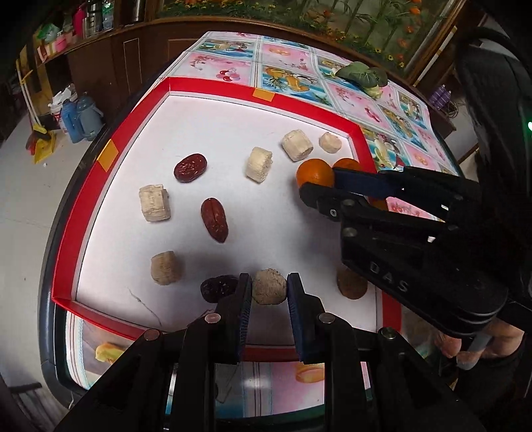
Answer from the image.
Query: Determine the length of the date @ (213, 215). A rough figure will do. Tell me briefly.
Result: End to end, the date @ (213, 215) spans about 3 centimeters.
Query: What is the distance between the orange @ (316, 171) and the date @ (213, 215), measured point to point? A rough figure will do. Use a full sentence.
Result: The orange @ (316, 171) and the date @ (213, 215) sit about 8 centimeters from each other.
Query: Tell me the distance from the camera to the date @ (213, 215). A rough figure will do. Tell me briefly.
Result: The date @ (213, 215) appears at a camera distance of 14 centimeters.
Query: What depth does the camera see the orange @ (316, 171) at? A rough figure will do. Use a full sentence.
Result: Seen from the camera, the orange @ (316, 171) lies at a depth of 14 centimeters.
